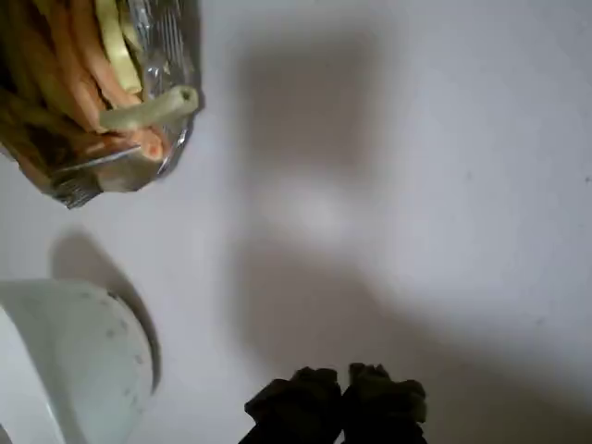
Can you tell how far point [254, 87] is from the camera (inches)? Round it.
6 inches
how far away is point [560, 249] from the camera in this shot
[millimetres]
115 millimetres
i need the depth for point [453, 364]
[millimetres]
141 millimetres
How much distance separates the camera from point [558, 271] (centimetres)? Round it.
12 centimetres
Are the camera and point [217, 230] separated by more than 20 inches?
no
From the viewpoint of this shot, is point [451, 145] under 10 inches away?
yes
